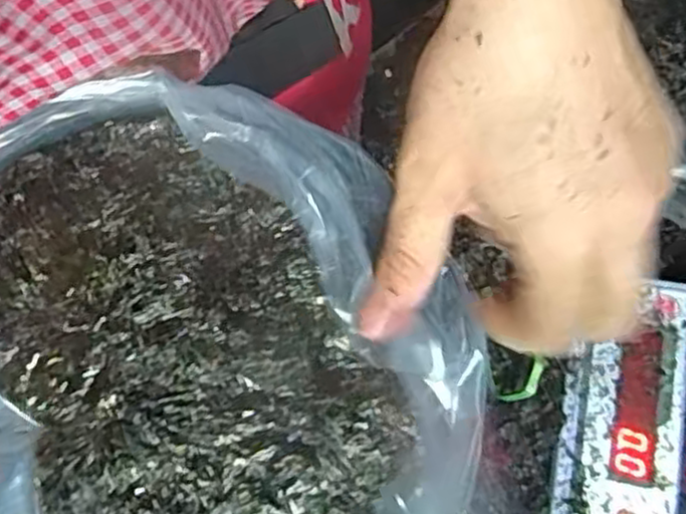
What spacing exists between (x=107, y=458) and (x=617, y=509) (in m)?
0.491

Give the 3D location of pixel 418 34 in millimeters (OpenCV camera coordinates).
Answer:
(79, -236, 785)

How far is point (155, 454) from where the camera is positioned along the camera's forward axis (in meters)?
0.267

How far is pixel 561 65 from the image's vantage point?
9.11 inches

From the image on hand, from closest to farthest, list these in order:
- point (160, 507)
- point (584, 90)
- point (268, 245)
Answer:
point (584, 90)
point (160, 507)
point (268, 245)

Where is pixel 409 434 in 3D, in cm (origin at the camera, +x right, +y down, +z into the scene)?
(2.3, 6.2, 27.6)

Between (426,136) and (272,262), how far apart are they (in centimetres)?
8.1

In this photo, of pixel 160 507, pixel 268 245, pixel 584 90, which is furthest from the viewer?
pixel 268 245

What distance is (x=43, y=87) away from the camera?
25.4 centimetres

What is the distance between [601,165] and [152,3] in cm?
15.1

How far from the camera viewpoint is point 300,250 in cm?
29.0

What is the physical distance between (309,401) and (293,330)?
0.085ft

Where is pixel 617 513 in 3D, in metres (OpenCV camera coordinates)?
(0.215, 0.200, 0.634)

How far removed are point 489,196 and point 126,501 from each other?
6.29 inches

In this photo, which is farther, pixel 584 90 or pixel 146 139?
pixel 146 139

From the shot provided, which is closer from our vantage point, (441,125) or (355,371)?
(441,125)

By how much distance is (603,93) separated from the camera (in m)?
0.234

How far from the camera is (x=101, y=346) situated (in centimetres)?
27.5

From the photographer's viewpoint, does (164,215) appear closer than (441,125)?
No

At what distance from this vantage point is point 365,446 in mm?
274

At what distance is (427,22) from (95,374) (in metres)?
0.609

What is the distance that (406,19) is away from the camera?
77.8 cm

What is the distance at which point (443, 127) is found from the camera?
240 mm
